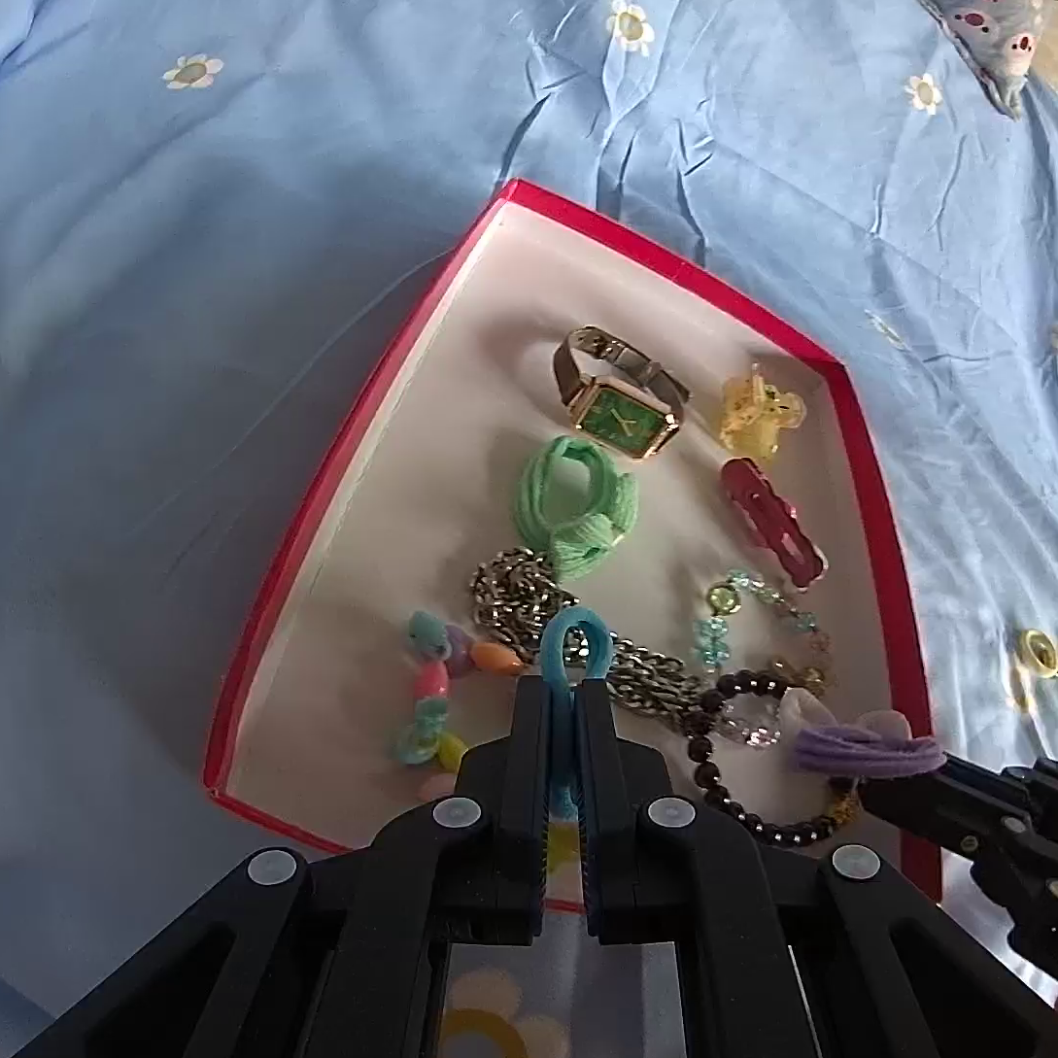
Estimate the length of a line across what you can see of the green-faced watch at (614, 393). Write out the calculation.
Physical size ≈ 5.3 cm
Opposite edges: (554, 359), (678, 429)
Apparent size = √((678 − 554)² + (429 − 359)²) = 142 px
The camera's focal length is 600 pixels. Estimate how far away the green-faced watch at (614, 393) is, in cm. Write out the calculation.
Distance = focal length × physical size / apparent size = 600 × 5.3 / 142 = 22.4 cm
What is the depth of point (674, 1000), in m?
0.119
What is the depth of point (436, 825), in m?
0.075
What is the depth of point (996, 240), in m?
0.450
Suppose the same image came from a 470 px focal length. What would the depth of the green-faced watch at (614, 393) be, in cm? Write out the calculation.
Distance = focal length × physical size / apparent size = 470 × 5.3 / 142 = 17.5 cm
